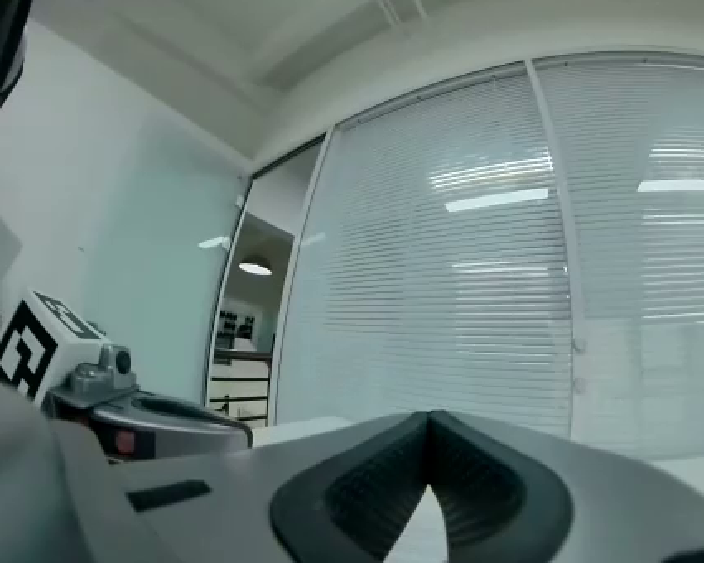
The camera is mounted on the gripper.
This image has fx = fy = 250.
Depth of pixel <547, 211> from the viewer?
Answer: Maybe 53.4 centimeters.
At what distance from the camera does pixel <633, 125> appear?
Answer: Looks like 38.3 centimeters.
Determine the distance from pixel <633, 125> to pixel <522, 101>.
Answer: Somewhere around 40.7 centimeters.
